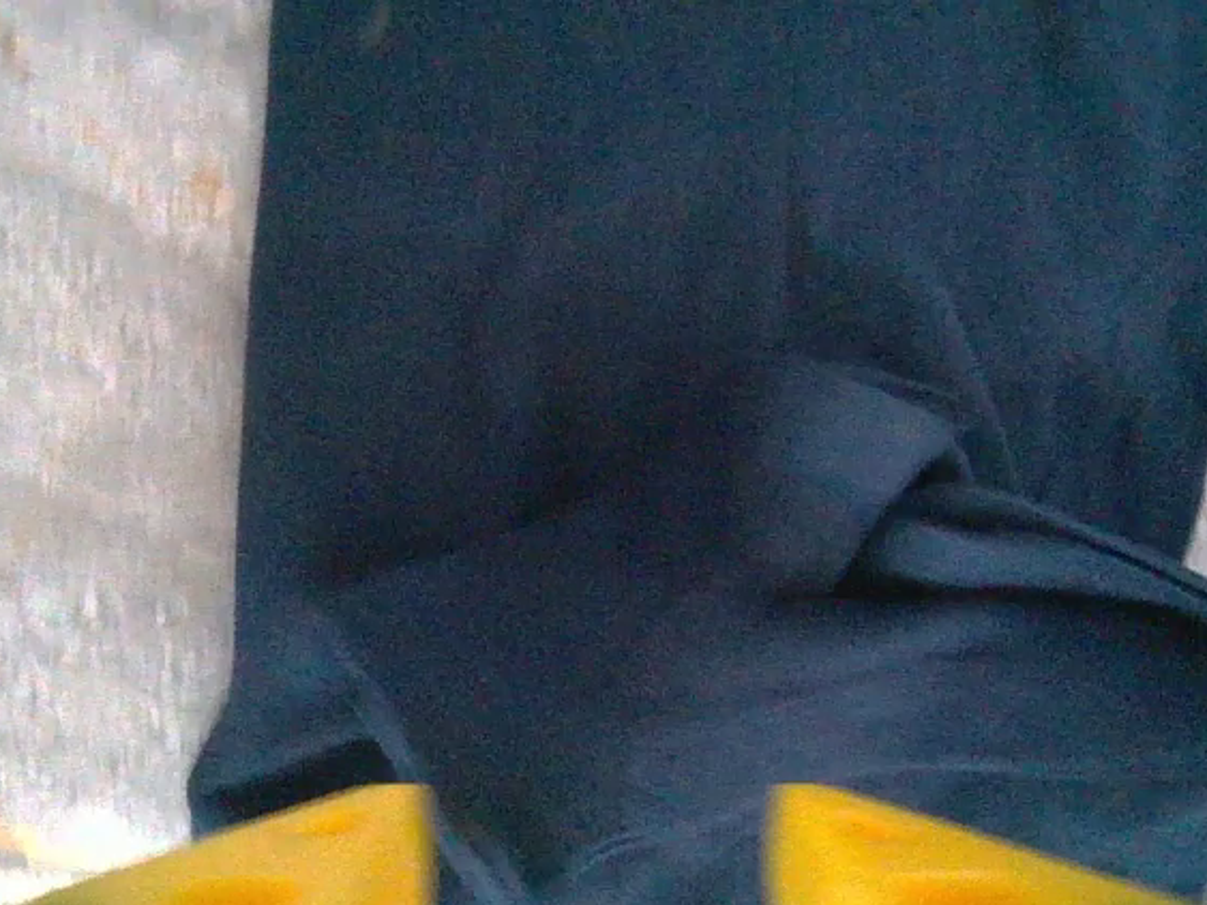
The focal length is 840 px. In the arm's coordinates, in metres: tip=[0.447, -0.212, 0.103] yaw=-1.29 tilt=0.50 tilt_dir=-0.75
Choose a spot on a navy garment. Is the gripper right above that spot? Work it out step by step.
Navy garment: at (740, 369)
Spot straight below the gripper: (445, 649)
Gap right in the image ≈ 0.067 m
Gap up in the image ≈ 0.048 m
Image right, in the arm's axes = (cos(yaw), sin(yaw)) = (cos(-1.29), sin(-1.29)) = (0.277, -0.961)
Image up, in the arm's axes = (-sin(yaw), cos(yaw)) = (0.961, 0.277)
Move = gap right * image right + gap up * image up = 0.067 * (0.277, -0.961) + 0.048 * (0.961, 0.277) = (0.065, -0.051) m
Target = tip + move = (0.447, -0.212) + (0.065, -0.051) = (0.512, -0.263) m
Distance to move = sqrt(0.065^2 + (-0.051)^2) = 0.083 m
Lined up (within 0.02 m)? 0.083 >= 0.02, so no
